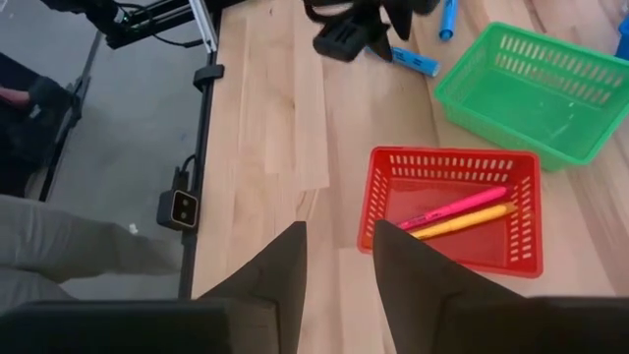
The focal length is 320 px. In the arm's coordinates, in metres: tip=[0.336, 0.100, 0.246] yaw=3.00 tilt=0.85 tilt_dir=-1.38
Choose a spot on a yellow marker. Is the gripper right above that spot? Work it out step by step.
Yellow marker: at (492, 212)
Spot straight below the gripper: (408, 294)
Error right in the image ~ 0.092 m
Error up in the image ~ 0.072 m
Image right, in the arm's axes = (cos(yaw), sin(yaw)) = (cos(3.00), sin(3.00)) = (-0.990, 0.141)
Image up, in the arm's axes = (-sin(yaw), cos(yaw)) = (-0.141, -0.990)
Move = error right * image right + error up * image up = 0.092 * (-0.990, 0.141) + 0.072 * (-0.141, -0.990) = (-0.101, -0.058) m
Goal = tip + move = (0.336, 0.100) + (-0.101, -0.058) = (0.235, 0.042) m
Distance to move = sqrt((-0.101)**2 + (-0.058)**2) = 0.116 m
Lined up (within 0.02 m)? 0.116 >= 0.02, so no
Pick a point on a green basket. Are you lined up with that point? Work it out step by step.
Green basket: at (534, 91)
Spot straight below the gripper: (408, 294)
Error right in the image ~ 0.167 m
Error up in the image ~ 0.213 m
Image right, in the arm's axes = (cos(yaw), sin(yaw)) = (cos(3.00), sin(3.00)) = (-0.990, 0.141)
Image up, in the arm's axes = (-sin(yaw), cos(yaw)) = (-0.141, -0.990)
Move = error right * image right + error up * image up = 0.167 * (-0.990, 0.141) + 0.213 * (-0.141, -0.990) = (-0.195, -0.187) m
Goal = tip + move = (0.336, 0.100) + (-0.195, -0.187) = (0.141, -0.087) m
Distance to move = sqrt((-0.195)**2 + (-0.187)**2) = 0.270 m
Lined up (within 0.02 m)? 0.270 >= 0.02, so no
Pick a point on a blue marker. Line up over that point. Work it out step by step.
Blue marker: at (448, 28)
Spot straight below the gripper: (408, 294)
Error right in the image ~ 0.093 m
Error up in the image ~ 0.323 m
Image right, in the arm's axes = (cos(yaw), sin(yaw)) = (cos(3.00), sin(3.00)) = (-0.990, 0.141)
Image up, in the arm's axes = (-sin(yaw), cos(yaw)) = (-0.141, -0.990)
Move = error right * image right + error up * image up = 0.093 * (-0.990, 0.141) + 0.323 * (-0.141, -0.990) = (-0.138, -0.307) m
Goal = tip + move = (0.336, 0.100) + (-0.138, -0.307) = (0.198, -0.207) m
Distance to move = sqrt((-0.138)**2 + (-0.307)**2) = 0.337 m
Lined up already (within 0.02 m)? 0.337 >= 0.02, so no
